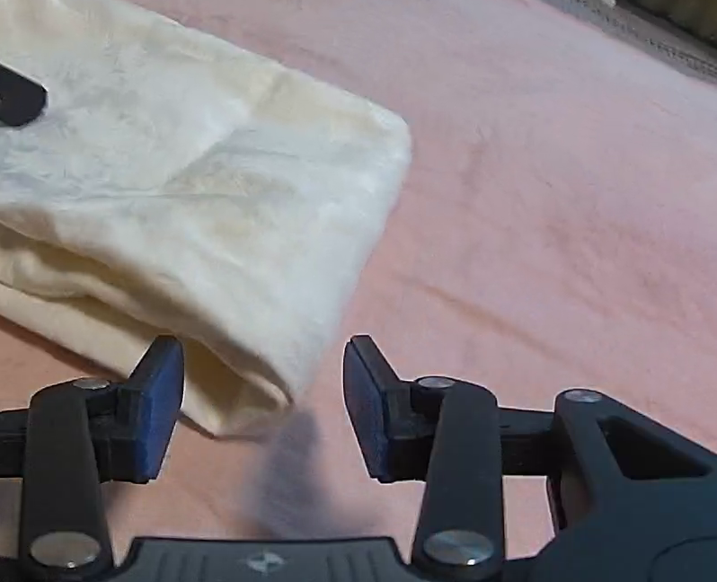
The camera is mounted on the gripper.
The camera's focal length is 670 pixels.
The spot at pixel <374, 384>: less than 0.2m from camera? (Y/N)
Y.
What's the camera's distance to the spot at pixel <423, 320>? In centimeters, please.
22.7cm.
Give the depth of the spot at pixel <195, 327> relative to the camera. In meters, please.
0.155m.
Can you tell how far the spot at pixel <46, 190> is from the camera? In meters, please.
0.179m.
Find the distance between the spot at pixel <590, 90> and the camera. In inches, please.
19.2in.
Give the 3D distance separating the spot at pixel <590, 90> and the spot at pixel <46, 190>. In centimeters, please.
43.0cm.
